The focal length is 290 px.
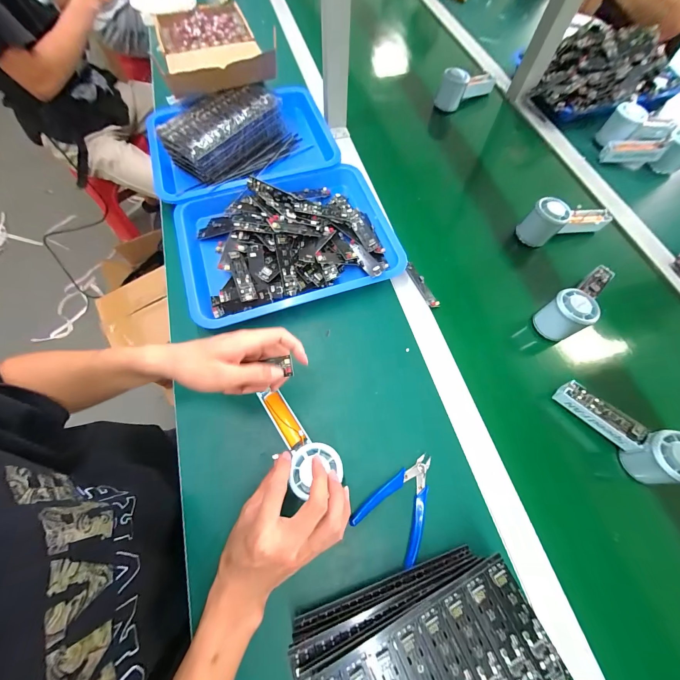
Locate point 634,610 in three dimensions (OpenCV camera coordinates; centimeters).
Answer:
(52.0, 47.9, 51.9)

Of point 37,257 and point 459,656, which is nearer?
point 459,656

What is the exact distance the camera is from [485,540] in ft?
1.05

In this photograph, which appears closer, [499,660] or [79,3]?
[499,660]

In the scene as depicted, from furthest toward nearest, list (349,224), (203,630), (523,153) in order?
(523,153)
(349,224)
(203,630)

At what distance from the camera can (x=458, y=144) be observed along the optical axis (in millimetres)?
733

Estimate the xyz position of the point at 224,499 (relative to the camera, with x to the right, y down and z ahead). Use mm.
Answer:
(-137, 189, 349)

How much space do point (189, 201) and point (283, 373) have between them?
0.38 metres

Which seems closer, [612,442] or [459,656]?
[459,656]

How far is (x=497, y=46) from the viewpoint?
2.633ft

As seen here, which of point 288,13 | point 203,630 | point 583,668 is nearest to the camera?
point 203,630

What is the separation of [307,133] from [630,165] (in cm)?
68.7

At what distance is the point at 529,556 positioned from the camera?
12.92 inches

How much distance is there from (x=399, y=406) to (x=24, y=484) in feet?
1.22

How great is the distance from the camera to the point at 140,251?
115.5cm

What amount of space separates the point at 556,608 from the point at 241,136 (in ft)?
2.61

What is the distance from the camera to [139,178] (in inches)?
36.26

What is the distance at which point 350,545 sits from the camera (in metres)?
0.34

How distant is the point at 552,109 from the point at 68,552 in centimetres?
100.3

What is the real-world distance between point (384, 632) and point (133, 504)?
256 mm

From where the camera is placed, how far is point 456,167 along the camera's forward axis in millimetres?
773

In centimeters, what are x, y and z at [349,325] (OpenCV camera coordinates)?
(1.5, -2.1, 43.8)

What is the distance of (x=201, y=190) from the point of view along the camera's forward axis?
502 millimetres
